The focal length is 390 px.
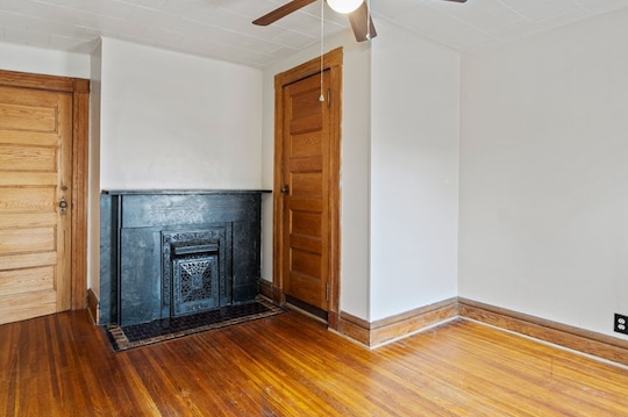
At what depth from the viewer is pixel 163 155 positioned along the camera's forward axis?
11.3 feet

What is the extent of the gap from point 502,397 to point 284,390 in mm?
1208

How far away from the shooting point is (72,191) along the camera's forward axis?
3.41 m

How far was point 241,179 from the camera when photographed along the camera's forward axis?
156 inches

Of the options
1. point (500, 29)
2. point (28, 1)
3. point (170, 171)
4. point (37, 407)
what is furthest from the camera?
point (170, 171)

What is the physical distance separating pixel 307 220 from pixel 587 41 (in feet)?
7.95

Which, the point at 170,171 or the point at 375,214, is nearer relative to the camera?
the point at 375,214

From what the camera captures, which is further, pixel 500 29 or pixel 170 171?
pixel 170 171

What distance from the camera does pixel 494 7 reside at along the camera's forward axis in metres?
2.60

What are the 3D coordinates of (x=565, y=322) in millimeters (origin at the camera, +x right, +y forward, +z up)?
(1809, 2936, -819)

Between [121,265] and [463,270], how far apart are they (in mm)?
2921

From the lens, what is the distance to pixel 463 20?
2800 mm

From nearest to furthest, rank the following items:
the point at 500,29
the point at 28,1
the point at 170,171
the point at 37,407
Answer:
the point at 37,407
the point at 28,1
the point at 500,29
the point at 170,171

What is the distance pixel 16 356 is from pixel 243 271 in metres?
1.86

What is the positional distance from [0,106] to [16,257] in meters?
1.26

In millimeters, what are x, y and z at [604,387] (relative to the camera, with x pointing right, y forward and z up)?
(1676, 2379, -1035)

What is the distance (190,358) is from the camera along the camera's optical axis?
2621 mm

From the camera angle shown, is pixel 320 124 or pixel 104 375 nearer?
pixel 104 375

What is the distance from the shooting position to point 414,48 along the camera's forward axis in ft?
10.3

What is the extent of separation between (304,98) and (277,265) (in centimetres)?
160

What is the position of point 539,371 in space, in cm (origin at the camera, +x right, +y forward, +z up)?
(142, 258, -103)

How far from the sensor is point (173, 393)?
218 centimetres

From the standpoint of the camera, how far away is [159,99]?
11.1ft
